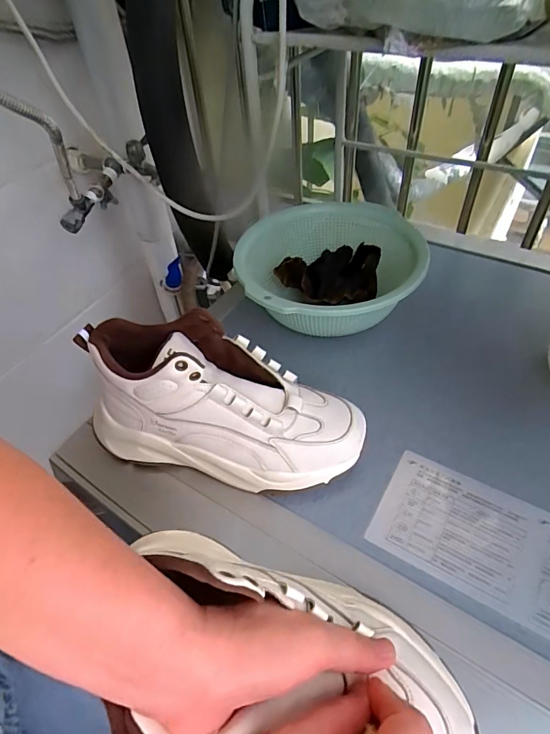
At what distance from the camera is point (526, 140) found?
168.9 cm

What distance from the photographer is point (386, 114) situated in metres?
1.102

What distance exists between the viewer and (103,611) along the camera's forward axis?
0.210m

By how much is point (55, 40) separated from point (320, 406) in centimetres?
79.0

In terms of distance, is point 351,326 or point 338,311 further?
point 351,326

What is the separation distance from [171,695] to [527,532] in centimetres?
30.0

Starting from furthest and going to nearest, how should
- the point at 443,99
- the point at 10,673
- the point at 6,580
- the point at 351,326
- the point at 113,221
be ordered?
the point at 443,99 → the point at 113,221 → the point at 351,326 → the point at 10,673 → the point at 6,580

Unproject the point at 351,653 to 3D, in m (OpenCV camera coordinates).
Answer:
(0.042, 0.157, 0.240)

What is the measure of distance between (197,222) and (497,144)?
1.453m

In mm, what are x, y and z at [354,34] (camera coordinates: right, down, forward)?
(79, -330, 436)

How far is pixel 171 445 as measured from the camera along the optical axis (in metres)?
0.399

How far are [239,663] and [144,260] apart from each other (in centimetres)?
96.3

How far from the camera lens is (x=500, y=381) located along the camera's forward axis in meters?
0.490

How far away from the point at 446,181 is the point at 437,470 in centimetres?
119.7

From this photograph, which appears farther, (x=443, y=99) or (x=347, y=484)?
(x=443, y=99)

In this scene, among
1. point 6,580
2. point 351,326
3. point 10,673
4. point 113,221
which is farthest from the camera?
point 113,221

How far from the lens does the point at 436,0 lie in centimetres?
35.3

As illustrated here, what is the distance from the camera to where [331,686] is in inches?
9.74

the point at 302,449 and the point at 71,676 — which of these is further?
the point at 302,449

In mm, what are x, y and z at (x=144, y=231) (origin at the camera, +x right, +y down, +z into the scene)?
(-285, -297, 963)

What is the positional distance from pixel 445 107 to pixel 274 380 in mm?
1030

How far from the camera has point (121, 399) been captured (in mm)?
382

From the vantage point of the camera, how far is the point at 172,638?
0.696 ft
